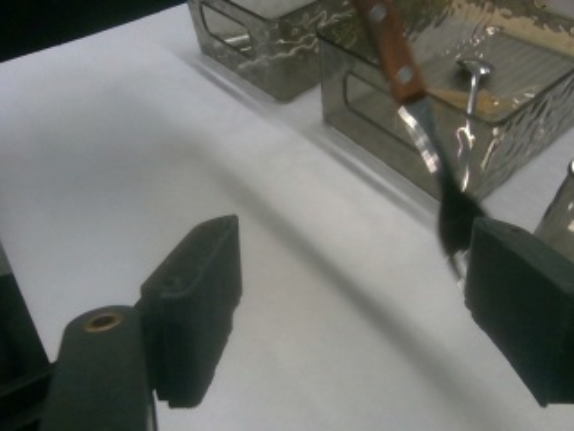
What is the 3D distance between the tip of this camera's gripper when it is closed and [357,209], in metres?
0.163

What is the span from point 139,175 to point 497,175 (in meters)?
0.265

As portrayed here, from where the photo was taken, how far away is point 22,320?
30.6cm

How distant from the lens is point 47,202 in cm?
30.7

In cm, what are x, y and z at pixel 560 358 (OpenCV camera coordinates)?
(5.0, 2.6, 6.6)

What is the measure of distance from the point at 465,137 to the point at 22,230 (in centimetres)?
30.3

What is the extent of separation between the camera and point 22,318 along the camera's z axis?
0.307m

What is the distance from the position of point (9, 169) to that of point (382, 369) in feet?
1.076

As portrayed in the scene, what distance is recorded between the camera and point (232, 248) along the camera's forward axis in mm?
95

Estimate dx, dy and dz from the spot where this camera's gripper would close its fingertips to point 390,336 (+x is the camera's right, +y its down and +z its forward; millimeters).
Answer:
(39, 60, 99)

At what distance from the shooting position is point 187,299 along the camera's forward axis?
68 millimetres

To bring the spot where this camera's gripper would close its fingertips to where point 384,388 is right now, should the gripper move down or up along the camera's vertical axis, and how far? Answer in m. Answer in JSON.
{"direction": "down", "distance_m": 0.081}

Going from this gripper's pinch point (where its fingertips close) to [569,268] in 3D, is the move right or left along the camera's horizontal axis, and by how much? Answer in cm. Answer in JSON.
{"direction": "right", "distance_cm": 3.6}

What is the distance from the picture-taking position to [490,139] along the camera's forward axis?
0.205 metres

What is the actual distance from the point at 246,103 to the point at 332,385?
26.2 centimetres

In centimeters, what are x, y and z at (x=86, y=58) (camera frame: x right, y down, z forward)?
(-22.0, -17.4, 44.8)

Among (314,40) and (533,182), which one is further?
(314,40)

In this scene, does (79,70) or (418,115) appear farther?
(79,70)

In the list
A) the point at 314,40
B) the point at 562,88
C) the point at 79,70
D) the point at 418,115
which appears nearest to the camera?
the point at 418,115

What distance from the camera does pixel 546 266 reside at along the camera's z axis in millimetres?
71

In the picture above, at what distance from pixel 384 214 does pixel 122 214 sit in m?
0.187

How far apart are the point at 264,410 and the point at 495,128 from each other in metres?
0.188

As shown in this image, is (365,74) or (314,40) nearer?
(365,74)

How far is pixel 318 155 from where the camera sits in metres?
0.311

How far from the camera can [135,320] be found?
0.067 m

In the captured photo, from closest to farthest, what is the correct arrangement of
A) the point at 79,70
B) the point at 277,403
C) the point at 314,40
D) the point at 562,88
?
1. the point at 277,403
2. the point at 562,88
3. the point at 314,40
4. the point at 79,70

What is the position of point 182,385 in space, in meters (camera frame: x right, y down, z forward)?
(-0.019, 0.031, 0.072)
